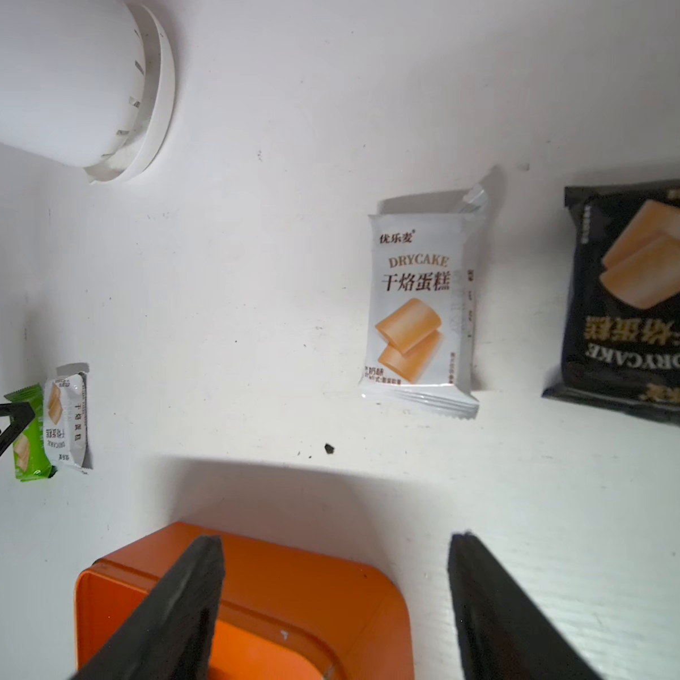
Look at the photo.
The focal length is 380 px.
Q1. How much farther forward along the approach axis is the bright green packet at (30, 459) than the fingertips in centimeters?
A1. 19.6 cm.

Q2. Is the cream packet at (419, 357) less than 4.5 cm from the gripper's fingertips?
A2. No.

Q3. Looking at this photo, what's the depth of the end black packet at (657, 265) in centimeters?
A3. 12.5 cm.

Q4. Given the gripper's current pointing direction, how far ahead of the fingertips is the shallow orange plastic storage box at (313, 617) in centimeters?
A4. 3.1 cm.

